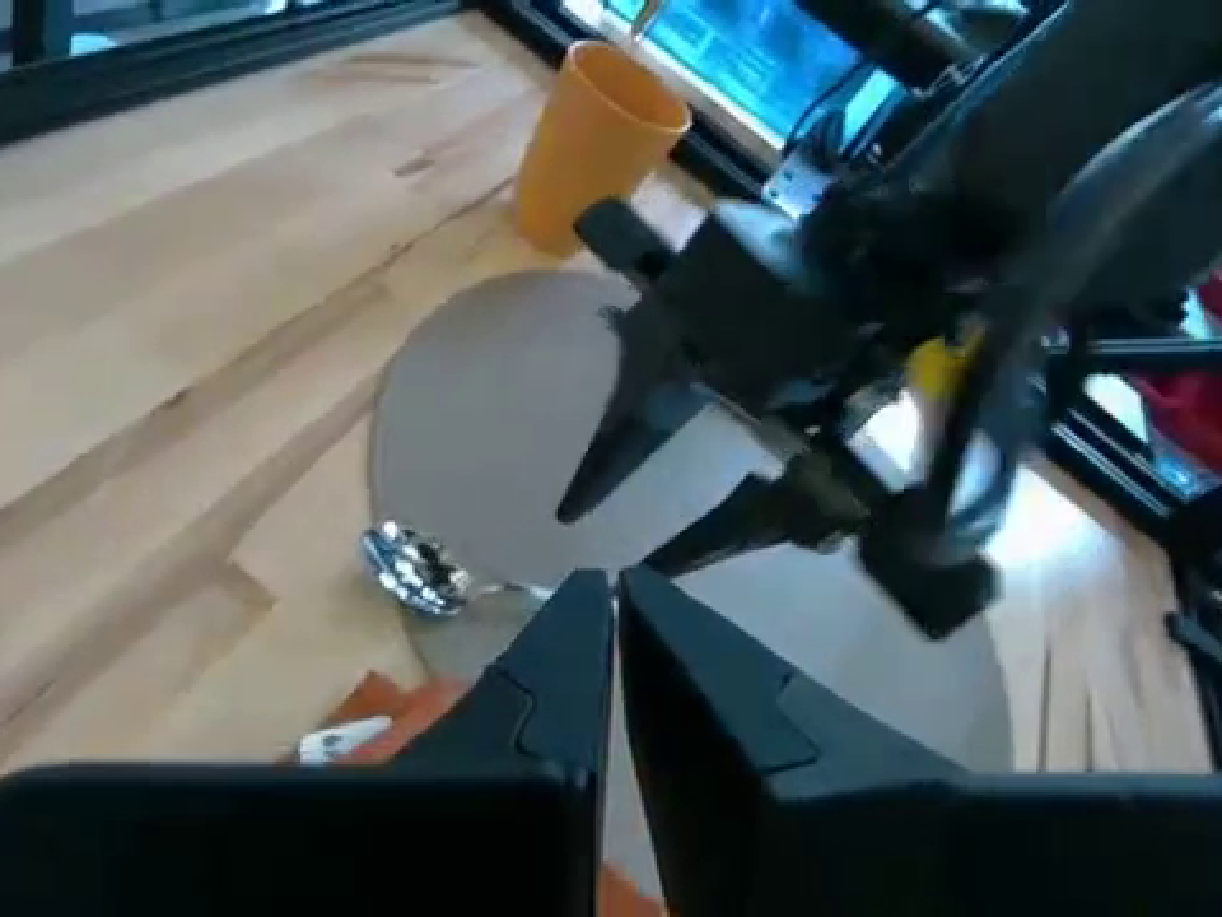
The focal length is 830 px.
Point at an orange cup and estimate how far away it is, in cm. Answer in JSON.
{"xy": [614, 118], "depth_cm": 43.0}
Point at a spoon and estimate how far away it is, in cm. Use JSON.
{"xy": [434, 587], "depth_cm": 32.6}
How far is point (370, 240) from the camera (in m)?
0.436
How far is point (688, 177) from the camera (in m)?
0.666
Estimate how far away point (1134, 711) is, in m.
0.506
